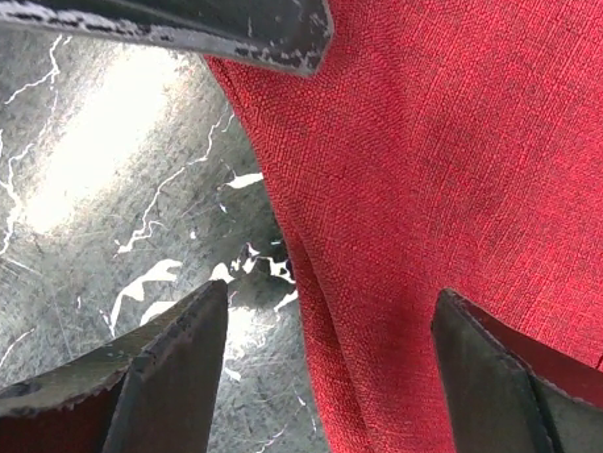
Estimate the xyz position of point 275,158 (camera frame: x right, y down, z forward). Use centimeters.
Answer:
(-0.7, -1.9, 14.5)

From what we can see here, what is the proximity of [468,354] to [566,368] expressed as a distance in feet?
0.088

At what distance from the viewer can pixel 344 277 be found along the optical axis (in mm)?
148

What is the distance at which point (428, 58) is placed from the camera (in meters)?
0.150

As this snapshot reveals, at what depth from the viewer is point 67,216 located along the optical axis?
0.579 feet

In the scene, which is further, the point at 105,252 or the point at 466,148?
the point at 105,252

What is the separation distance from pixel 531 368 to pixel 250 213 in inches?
4.27

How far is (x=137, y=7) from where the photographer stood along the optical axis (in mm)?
90

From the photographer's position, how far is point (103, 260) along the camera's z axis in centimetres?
18.0

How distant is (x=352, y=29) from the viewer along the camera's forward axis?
0.146m

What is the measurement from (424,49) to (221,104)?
0.065 metres

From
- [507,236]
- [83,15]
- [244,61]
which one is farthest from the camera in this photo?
[507,236]

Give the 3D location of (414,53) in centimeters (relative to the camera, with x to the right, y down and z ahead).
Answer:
(3.3, -5.1, 15.0)

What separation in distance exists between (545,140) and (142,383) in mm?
135

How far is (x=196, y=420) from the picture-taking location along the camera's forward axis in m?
0.121

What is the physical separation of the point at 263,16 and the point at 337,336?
9.1 cm

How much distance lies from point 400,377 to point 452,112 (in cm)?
8.1

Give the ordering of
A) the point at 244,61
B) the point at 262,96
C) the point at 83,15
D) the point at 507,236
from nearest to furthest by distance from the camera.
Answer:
the point at 83,15, the point at 244,61, the point at 262,96, the point at 507,236

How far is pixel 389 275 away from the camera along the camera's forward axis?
0.152 metres

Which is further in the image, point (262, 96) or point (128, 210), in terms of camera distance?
point (128, 210)

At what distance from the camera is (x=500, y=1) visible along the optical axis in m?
0.146

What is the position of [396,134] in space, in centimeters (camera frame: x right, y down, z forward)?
(2.9, -2.7, 15.4)

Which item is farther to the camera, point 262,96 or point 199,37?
point 262,96
